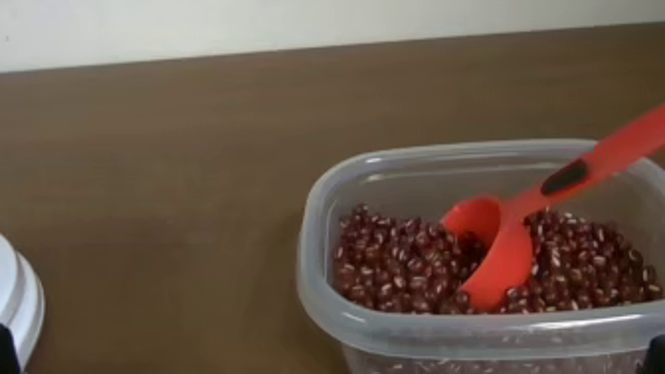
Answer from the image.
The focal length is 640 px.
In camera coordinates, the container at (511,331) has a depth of 22.3 centimetres.
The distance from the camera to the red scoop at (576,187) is 25.2 centimetres.
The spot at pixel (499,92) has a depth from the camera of 50.2 centimetres.
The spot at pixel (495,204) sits 29.6 centimetres from the camera.
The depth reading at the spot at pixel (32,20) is 61.3 centimetres.
